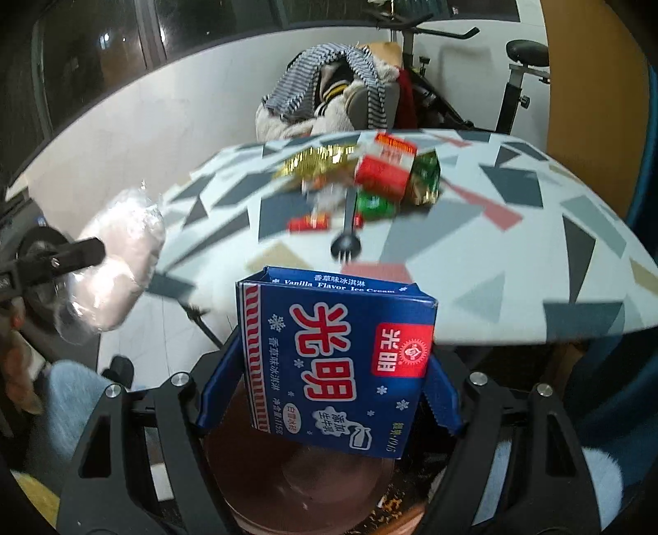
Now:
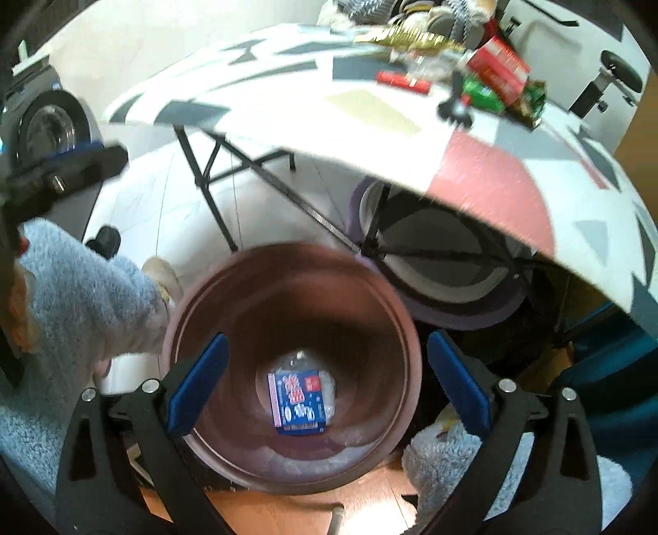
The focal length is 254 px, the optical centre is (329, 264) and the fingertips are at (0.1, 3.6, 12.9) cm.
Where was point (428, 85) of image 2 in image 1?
[326, 221]
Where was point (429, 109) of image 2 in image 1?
[326, 248]
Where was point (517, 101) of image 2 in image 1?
[409, 189]
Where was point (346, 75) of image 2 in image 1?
[269, 228]
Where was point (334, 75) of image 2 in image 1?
[260, 233]
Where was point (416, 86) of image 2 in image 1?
[318, 226]
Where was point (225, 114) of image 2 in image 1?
[193, 290]
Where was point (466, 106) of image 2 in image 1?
[357, 229]
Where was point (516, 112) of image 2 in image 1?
[410, 201]
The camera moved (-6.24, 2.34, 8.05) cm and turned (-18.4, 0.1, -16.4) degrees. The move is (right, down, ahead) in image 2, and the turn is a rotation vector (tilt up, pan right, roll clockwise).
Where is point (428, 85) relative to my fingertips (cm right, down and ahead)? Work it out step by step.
In image 1: (326, 221)
Lens distortion: too large to triangulate
Depth ~ 16.5 cm
Right of the camera ~ 8.5 cm
Down from the camera ~ -15.2 cm
From the fingertips = (right, down, depth) - fingertips = (8.5, -15.2, 16.5) - (0.1, 3.6, 12.9) = (8.4, -18.8, 3.6) cm
Would the fingertips close on that exact spot? no
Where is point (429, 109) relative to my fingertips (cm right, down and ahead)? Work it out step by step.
In image 1: (326, 248)
Lens distortion: too large to triangulate
Depth ~ 15.5 cm
Right of the camera ~ 7.5 cm
Down from the camera ~ -11.7 cm
From the fingertips = (right, down, depth) - fingertips = (7.5, -11.7, 15.5) - (0.1, 3.6, 12.9) = (7.4, -15.3, 2.6) cm
Would the fingertips close on that exact spot? no
